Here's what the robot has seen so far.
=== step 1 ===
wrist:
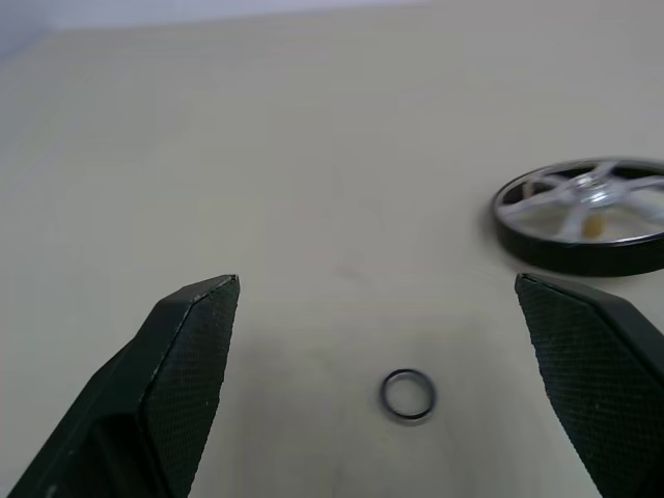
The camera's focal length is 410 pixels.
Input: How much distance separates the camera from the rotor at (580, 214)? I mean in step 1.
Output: 17.1 cm
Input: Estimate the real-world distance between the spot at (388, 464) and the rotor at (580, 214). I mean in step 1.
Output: 12.9 cm
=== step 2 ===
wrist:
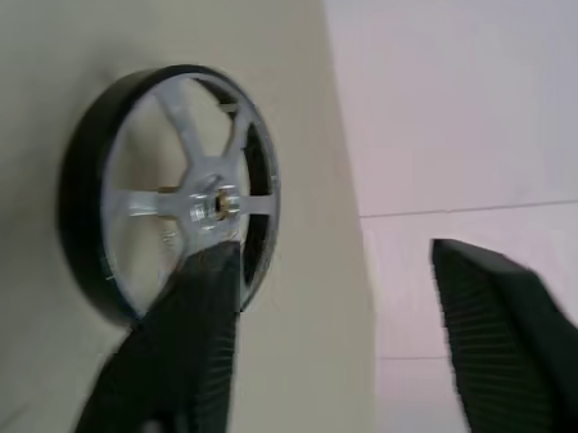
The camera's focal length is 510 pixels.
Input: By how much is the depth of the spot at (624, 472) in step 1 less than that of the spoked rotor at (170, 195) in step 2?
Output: 7.9 cm
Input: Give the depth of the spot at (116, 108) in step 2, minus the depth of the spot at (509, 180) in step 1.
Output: -8.6 cm
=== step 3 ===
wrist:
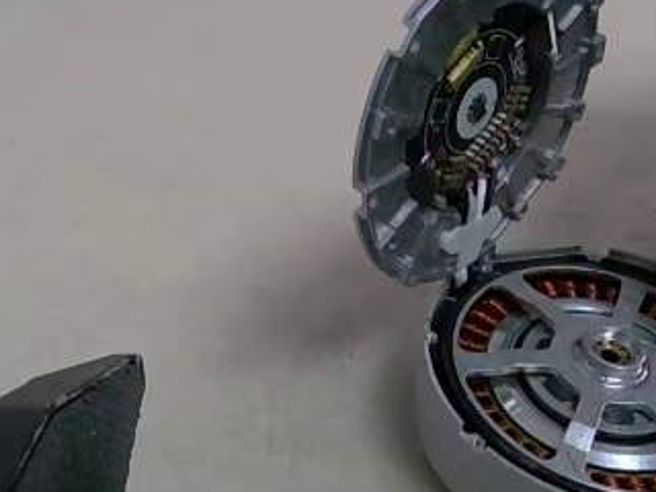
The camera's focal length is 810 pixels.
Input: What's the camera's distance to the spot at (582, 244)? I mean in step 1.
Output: 15.4 cm
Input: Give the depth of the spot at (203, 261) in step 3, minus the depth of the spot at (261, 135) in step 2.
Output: 7.9 cm
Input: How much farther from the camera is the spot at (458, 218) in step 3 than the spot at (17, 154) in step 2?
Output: 9.5 cm
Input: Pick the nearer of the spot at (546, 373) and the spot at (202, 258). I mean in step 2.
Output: the spot at (546, 373)
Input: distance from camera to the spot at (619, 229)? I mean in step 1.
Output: 16.2 cm
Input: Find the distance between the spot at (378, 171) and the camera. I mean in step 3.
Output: 17.1 cm
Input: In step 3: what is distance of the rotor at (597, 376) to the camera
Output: 19.2 cm
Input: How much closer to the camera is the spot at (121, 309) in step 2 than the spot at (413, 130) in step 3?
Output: 5.4 cm
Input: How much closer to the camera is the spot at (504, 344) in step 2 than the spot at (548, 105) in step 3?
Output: 13.6 cm
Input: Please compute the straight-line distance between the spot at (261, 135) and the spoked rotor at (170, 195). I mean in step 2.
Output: 4.6 cm
